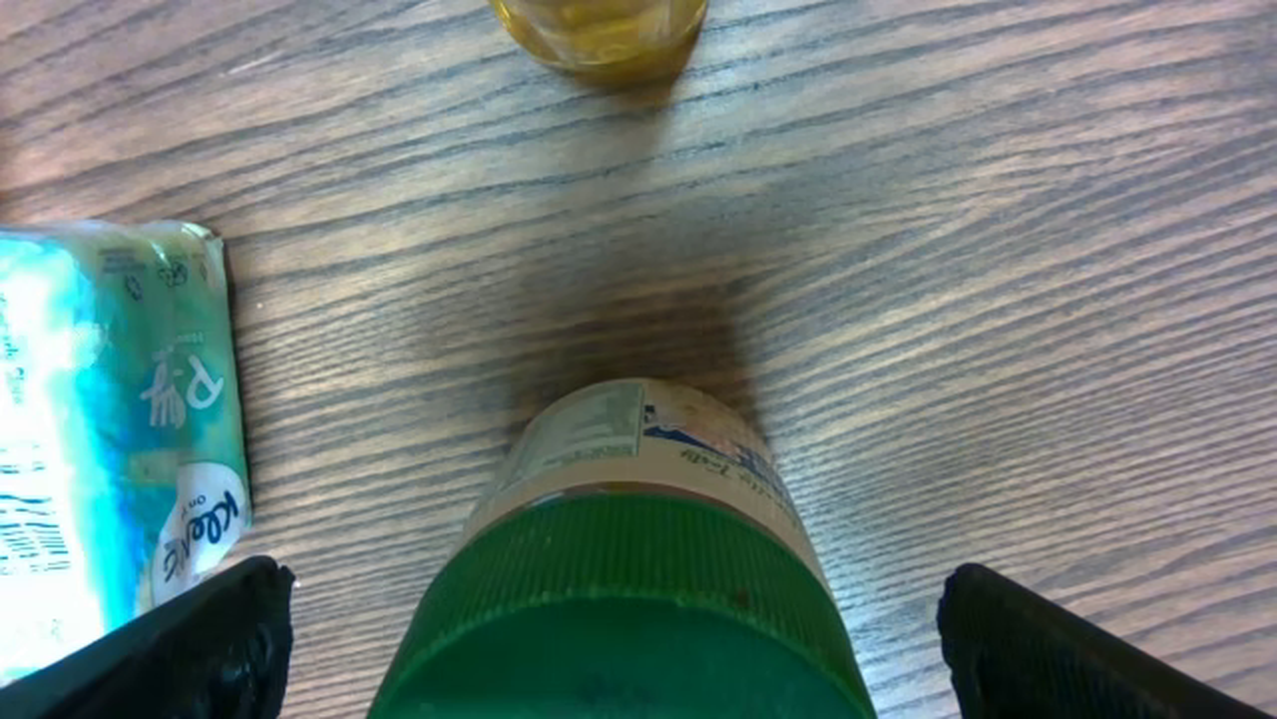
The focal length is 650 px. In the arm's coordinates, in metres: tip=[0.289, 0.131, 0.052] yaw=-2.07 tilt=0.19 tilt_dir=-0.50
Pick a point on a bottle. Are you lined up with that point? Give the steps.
Bottle: at (619, 40)
Where the gripper would land: (633, 443)
Error right in the image ~ -0.003 m
Error up in the image ~ 0.085 m
Image right, in the arm's axes = (cos(yaw), sin(yaw)) = (cos(-2.07), sin(-2.07)) = (-0.479, -0.878)
Image up, in the arm's axes = (-sin(yaw), cos(yaw)) = (0.878, -0.479)
Move = error right * image right + error up * image up = -0.003 * (-0.479, -0.878) + 0.085 * (0.878, -0.479) = (0.076, -0.038) m
New position = tip + move = (0.289, 0.131) + (0.076, -0.038) = (0.365, 0.093) m
Length of the move = sqrt(0.076**2 + (-0.038)**2) = 0.085 m
Lined up (within 0.02 m)? 0.085 >= 0.02, so no
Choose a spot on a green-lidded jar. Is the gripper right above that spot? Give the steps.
Green-lidded jar: at (627, 600)
Where the gripper would land: (633, 443)
Error right in the image ~ -0.001 m
Error up in the image ~ 0.016 m (measured in the arm's xy plane; from this camera angle, the point appears below the landing spot)
Image right, in the arm's axes = (cos(yaw), sin(yaw)) = (cos(-2.07), sin(-2.07)) = (-0.479, -0.878)
Image up, in the arm's axes = (-sin(yaw), cos(yaw)) = (0.878, -0.479)
Move = error right * image right + error up * image up = -0.001 * (-0.479, -0.878) + 0.016 * (0.878, -0.479) = (0.015, -0.007) m
New position = tip + move = (0.289, 0.131) + (0.015, -0.007) = (0.304, 0.124) m
Length of the move = sqrt(0.015**2 + (-0.007)**2) = 0.017 m
Lined up (within 0.02 m)? 0.017 < 0.02, so yes
